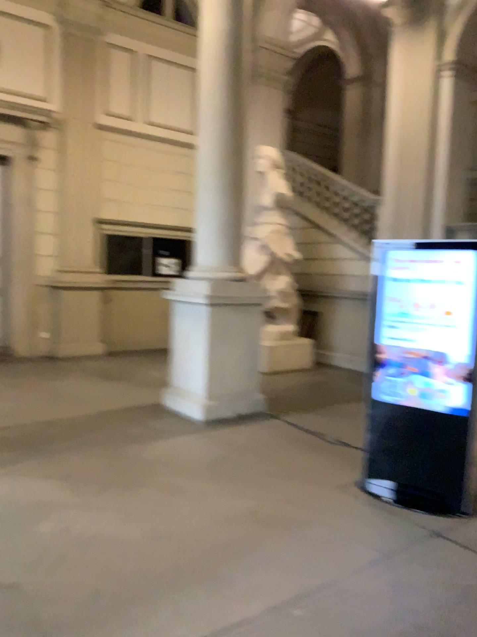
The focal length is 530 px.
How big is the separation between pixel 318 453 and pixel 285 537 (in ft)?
5.00

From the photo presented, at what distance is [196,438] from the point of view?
193 inches

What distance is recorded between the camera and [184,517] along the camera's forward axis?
3.33m

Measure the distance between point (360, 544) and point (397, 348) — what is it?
1391mm

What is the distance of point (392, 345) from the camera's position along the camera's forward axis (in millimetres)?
3848

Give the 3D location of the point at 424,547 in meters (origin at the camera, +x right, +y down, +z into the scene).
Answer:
(1.08, 1.34, 3.09)

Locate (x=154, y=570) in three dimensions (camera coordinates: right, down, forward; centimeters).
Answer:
(-44, 130, 275)

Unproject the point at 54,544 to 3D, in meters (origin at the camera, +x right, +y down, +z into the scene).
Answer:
(-1.03, 1.26, 2.95)

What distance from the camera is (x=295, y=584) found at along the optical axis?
2.68 meters

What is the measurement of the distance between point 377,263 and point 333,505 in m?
1.72

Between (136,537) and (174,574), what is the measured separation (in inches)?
17.2

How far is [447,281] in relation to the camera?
362 centimetres

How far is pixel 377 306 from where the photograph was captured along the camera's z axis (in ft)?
12.8

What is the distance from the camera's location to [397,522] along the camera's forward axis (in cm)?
338

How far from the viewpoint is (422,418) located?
146 inches

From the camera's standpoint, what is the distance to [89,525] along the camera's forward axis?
10.5 feet
